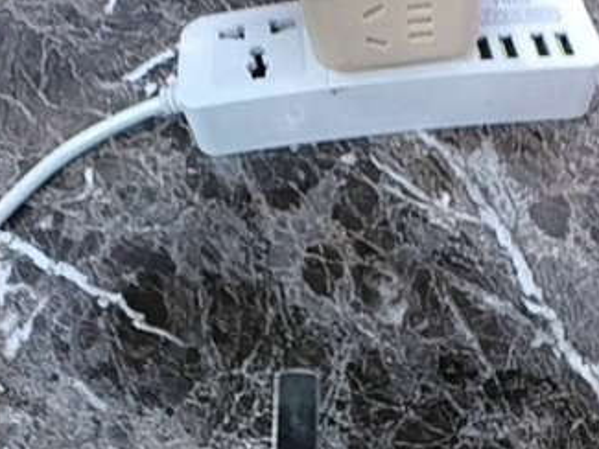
Let me know the depth of point [327, 345]. A rough figure will do. Answer: Approx. 205 mm.
In the actual world, the strip at [387, 76] is how far from point [155, 39]? A rough figure will do. Answer: Approx. 127 mm.
Would you say the strip at [387, 76] sits under 300 mm away from the camera? Reply YES or NO. Answer: YES.
What's the front-to-back distance from point [524, 243] to point [155, 39], relative to the camera? A rough figure will do. Answer: Approx. 76 mm.
Can you estimate how far point [201, 181] is from point [338, 153]? A rough figure will do. Answer: Approx. 53 mm.
